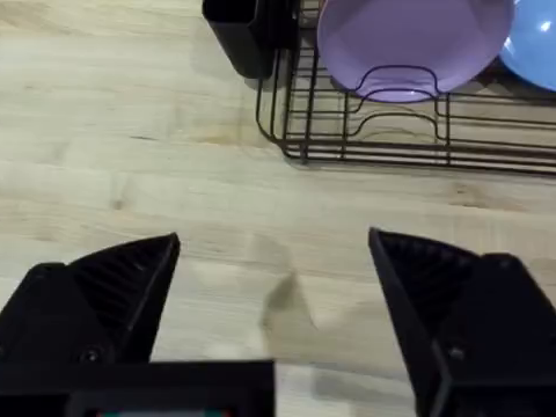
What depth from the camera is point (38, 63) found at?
54.4 cm

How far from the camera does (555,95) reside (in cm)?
47.2

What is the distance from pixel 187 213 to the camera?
0.47 metres

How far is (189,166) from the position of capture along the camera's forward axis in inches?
19.20

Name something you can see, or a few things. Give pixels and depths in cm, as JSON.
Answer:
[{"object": "rack", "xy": [448, 127], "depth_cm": 46.9}]

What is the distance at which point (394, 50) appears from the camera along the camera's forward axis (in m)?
0.44

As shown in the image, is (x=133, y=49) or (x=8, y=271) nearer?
(x=8, y=271)

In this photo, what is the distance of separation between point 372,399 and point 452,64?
0.34m

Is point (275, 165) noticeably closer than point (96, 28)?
Yes

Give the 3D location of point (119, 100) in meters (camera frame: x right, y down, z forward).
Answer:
(-0.196, -0.134, 0.518)

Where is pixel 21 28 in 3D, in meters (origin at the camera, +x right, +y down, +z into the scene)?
(-0.348, -0.245, 0.561)

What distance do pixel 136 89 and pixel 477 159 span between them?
16.00 inches

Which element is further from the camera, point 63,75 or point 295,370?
point 63,75

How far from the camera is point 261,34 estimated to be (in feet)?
1.32

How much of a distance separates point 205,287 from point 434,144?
0.29 metres

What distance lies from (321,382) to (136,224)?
260 millimetres

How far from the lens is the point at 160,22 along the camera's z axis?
54.3cm

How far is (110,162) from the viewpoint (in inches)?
19.59
